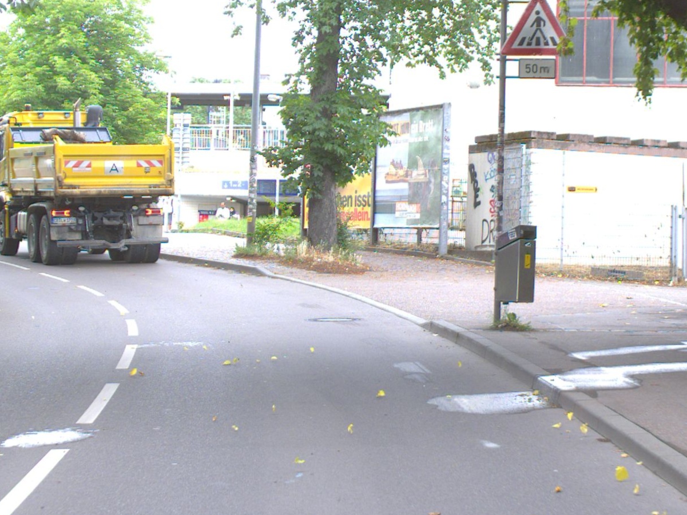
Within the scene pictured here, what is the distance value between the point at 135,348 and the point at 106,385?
14.3ft

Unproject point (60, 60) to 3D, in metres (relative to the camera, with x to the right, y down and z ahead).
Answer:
(-10.51, -7.27, 72.81)

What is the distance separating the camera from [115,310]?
27.9 meters

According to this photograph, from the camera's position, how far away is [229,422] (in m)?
13.8

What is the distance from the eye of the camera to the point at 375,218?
4577 centimetres

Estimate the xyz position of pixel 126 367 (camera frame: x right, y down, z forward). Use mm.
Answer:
(-2090, 1050, 18882)

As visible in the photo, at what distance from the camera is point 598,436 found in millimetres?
13226

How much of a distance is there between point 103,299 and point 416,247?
13.9 m

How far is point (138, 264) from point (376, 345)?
21275 millimetres

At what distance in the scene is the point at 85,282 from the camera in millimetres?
35988

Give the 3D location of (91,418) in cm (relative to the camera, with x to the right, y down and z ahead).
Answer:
(-185, 118, 1439)

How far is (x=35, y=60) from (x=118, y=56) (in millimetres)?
3539

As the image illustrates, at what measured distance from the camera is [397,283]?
33638 millimetres

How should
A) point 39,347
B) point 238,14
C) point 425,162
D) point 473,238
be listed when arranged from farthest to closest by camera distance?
point 473,238 > point 425,162 > point 238,14 > point 39,347

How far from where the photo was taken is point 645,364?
17373mm

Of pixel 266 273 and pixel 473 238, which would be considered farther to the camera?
pixel 473 238

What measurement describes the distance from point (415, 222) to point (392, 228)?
1.24 metres

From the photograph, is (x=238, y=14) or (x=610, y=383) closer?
(x=610, y=383)

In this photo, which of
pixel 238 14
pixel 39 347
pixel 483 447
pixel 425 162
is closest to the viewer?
pixel 483 447

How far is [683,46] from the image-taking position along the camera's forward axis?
20997 mm

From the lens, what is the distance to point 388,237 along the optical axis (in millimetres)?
45615

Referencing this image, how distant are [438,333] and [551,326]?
4.56 ft

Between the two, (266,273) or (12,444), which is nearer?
(12,444)
